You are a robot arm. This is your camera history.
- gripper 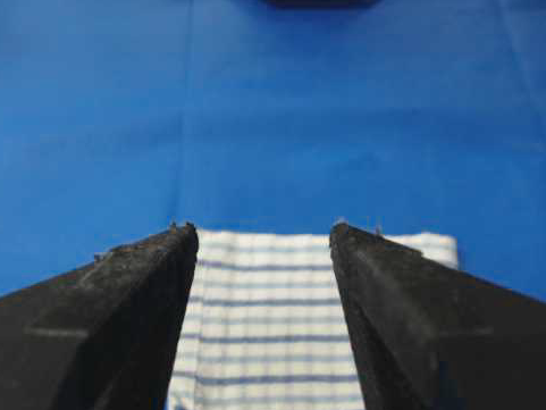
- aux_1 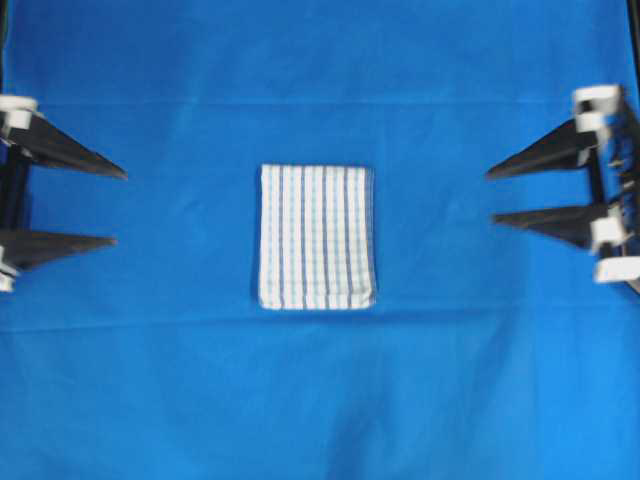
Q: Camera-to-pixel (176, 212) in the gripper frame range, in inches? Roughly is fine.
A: Somewhere near 21 in.
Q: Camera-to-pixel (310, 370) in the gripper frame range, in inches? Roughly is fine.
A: Roughly 17 in from the viewpoint.
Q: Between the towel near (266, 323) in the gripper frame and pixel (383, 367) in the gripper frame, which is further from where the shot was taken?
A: The towel near (266, 323) in the gripper frame.
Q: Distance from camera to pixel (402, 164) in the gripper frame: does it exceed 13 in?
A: Yep.
